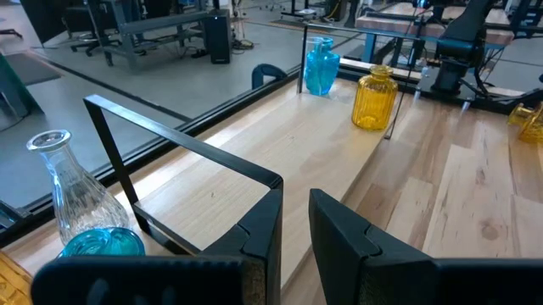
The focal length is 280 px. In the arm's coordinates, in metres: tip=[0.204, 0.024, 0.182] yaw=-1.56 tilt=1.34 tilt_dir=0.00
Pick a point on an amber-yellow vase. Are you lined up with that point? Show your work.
Amber-yellow vase: pixel (377, 87)
Where the gripper would land if lowered vertically: below the image
Offset right in the image ≈ 0.155 m
Offset up in the image ≈ 0.335 m
Image right, in the arm's axes = (cos(yaw), sin(yaw)) = (cos(-1.56), sin(-1.56)) = (0.011, -1.000)
Image up, in the arm's axes = (-sin(yaw), cos(yaw)) = (1.000, 0.011)
Move = offset right · image right + offset up · image up = 0.155 · (0.011, -1.000) + 0.335 · (1.000, 0.011) = (0.337, -0.151) m
Goal = tip + move = (0.204, 0.024) + (0.337, -0.151) = (0.541, -0.127) m
Length of the move = √(0.337² + (-0.151)²) = 0.369 m
Lined up (within 0.02 m)? 0.369 ≥ 0.02, so no
